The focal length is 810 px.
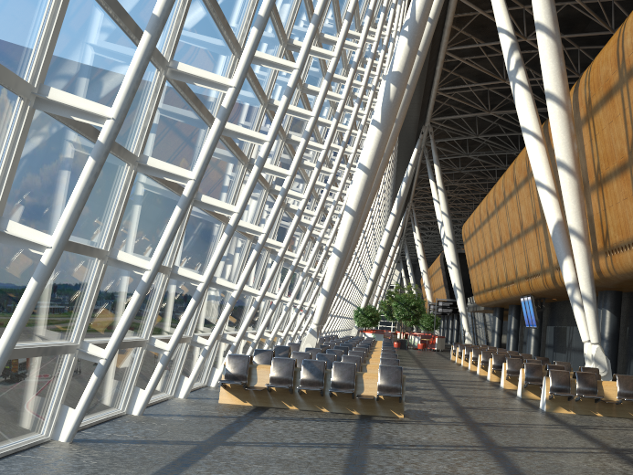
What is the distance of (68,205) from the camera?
6376mm

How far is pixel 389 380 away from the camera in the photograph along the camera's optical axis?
13817mm

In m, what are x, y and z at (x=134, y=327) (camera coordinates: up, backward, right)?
(-1.26, -11.14, -2.55)

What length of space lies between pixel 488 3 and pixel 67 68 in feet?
116

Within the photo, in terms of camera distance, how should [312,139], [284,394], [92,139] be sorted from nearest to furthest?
[92,139], [284,394], [312,139]

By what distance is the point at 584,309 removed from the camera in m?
22.3

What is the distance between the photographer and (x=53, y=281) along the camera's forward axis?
8053 millimetres

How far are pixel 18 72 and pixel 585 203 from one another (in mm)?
17137

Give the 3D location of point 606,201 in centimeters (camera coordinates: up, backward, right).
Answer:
(83, -1955, 686)

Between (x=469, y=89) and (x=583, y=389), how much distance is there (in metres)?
39.4

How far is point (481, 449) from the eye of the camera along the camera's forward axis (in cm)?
1061

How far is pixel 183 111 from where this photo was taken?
1051 centimetres

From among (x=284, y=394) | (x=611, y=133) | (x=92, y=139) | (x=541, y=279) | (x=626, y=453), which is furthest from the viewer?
(x=541, y=279)

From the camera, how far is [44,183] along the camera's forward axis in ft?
23.9

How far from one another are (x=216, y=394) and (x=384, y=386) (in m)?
3.59

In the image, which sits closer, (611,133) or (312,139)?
(611,133)

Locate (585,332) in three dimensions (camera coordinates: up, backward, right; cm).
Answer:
(-259, -2207, 734)

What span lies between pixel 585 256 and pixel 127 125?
1500 cm

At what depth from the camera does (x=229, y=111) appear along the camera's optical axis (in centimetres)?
918

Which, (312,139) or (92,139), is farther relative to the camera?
(312,139)

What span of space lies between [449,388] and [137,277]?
12532mm

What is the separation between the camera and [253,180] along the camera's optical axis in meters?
11.8
